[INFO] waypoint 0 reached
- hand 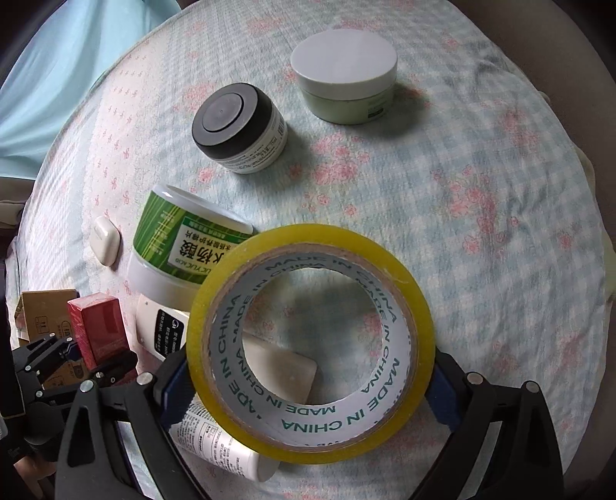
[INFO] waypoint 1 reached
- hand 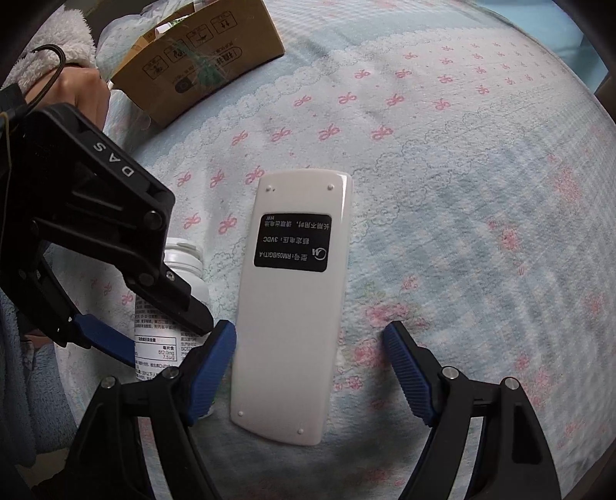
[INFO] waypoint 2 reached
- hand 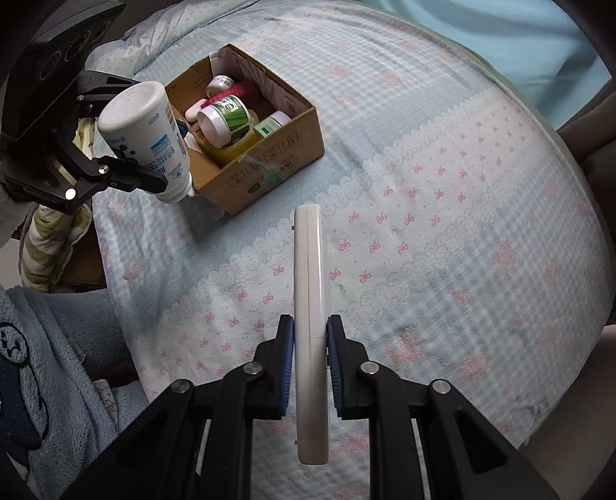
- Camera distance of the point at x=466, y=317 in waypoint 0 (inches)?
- The distance from the camera to the point at x=466, y=317 in waypoint 0 is 5.2 inches.
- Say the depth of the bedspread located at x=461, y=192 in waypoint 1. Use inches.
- The bedspread located at x=461, y=192 in waypoint 1 sits 4.4 inches from the camera.
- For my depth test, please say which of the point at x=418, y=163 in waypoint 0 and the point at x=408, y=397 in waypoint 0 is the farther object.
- Of the point at x=418, y=163 in waypoint 0 and the point at x=408, y=397 in waypoint 0, the one with the larger depth is the point at x=418, y=163 in waypoint 0.
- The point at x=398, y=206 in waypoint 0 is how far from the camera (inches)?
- From the lens, the point at x=398, y=206 in waypoint 0 is about 5.7 inches away.
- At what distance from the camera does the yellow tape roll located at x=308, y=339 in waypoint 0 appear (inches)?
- The yellow tape roll located at x=308, y=339 in waypoint 0 has a depth from the camera of 6.1 inches.
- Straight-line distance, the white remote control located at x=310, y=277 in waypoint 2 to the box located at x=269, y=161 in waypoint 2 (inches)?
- From the white remote control located at x=310, y=277 in waypoint 2 to the box located at x=269, y=161 in waypoint 2 it is 7.6 inches.
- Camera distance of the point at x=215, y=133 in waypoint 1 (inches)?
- Seen from the camera, the point at x=215, y=133 in waypoint 1 lies at a depth of 6.6 inches.
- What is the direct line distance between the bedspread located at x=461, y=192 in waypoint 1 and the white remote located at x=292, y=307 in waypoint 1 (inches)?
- As the crow flies, the bedspread located at x=461, y=192 in waypoint 1 to the white remote located at x=292, y=307 in waypoint 1 is 4.5 inches.
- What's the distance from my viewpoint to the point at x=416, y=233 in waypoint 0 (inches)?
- Looking through the camera, the point at x=416, y=233 in waypoint 0 is about 5.6 inches away.
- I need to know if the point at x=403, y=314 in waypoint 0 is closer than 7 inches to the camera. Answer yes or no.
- Yes
